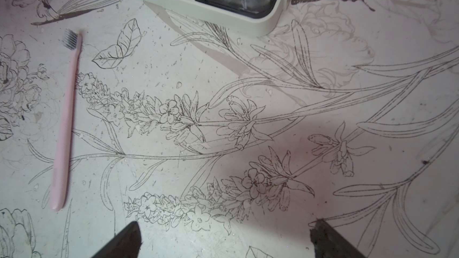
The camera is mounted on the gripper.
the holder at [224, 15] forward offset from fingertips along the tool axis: 124 mm
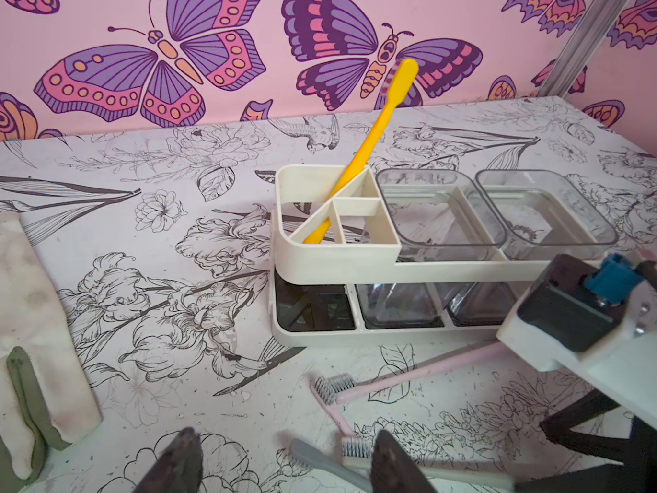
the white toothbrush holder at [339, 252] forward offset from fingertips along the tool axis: 110 mm
